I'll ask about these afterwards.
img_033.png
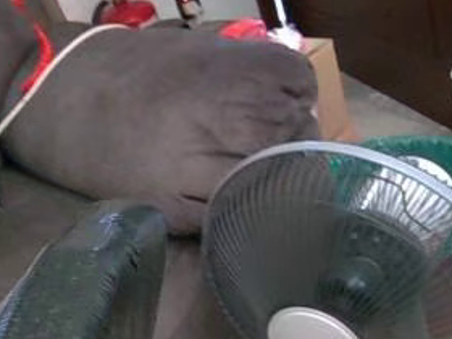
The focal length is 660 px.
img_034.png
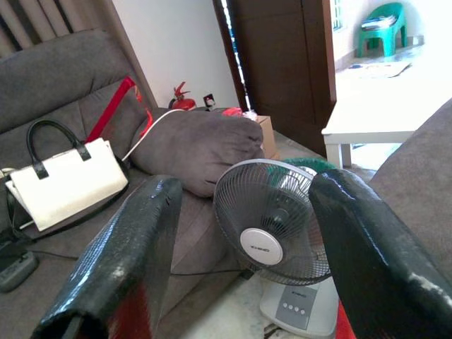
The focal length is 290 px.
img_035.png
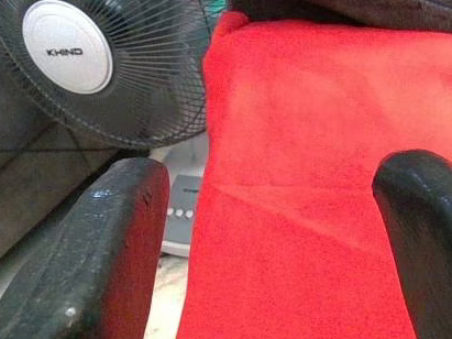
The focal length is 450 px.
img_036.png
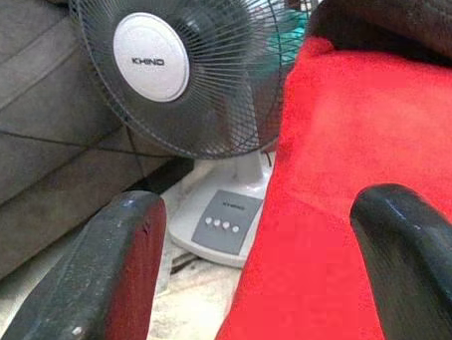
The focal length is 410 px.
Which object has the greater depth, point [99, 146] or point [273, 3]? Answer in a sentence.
The more distant is point [99, 146].
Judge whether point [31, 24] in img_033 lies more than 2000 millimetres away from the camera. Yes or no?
No
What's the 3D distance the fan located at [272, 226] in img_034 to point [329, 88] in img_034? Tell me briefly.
Close to 923 millimetres.
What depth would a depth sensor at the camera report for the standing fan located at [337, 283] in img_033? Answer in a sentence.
It's roughly 608 millimetres from the lens.
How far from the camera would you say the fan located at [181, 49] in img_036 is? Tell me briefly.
About 440 millimetres.
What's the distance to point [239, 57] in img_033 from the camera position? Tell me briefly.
Looks like 822 millimetres.
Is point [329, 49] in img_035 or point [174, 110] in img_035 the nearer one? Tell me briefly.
point [329, 49] in img_035
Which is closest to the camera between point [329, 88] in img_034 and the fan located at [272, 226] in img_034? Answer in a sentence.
It's the fan located at [272, 226] in img_034.
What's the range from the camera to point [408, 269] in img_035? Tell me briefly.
Roughly 88 millimetres.
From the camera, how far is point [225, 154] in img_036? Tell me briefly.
557 millimetres from the camera.
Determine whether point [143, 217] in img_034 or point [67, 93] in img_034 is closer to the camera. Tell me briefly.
Point [143, 217] in img_034, by the look of it.
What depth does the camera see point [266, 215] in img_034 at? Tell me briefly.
Depth: 644 millimetres.
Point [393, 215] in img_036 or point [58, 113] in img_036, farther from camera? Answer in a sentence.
Point [58, 113] in img_036 is deeper.
